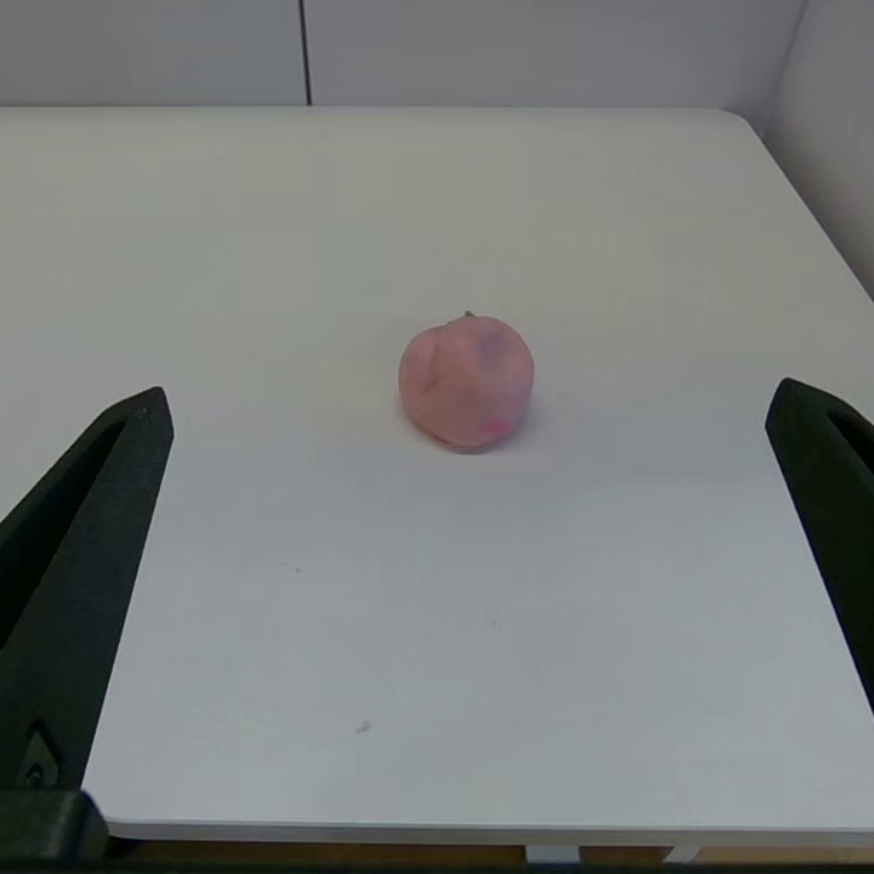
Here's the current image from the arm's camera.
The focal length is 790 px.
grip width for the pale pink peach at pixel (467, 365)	6 centimetres
